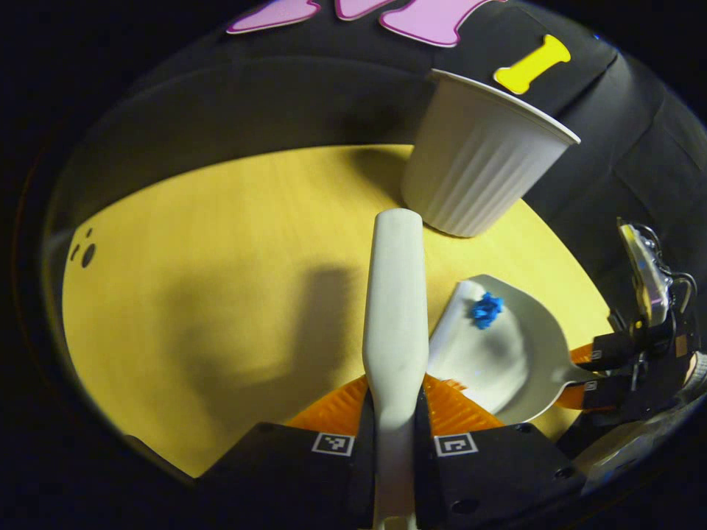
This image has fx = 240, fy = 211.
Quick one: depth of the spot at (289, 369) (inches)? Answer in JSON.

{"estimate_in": 8.1}

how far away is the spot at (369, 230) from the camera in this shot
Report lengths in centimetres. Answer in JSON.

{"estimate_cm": 31.7}

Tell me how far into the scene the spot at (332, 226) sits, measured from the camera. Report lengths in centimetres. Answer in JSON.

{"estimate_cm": 31.4}

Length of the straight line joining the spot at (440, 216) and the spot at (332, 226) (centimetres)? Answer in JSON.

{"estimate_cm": 14.7}

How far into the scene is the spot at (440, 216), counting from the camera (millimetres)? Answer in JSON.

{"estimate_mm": 298}

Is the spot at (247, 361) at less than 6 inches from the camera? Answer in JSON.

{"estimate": false}

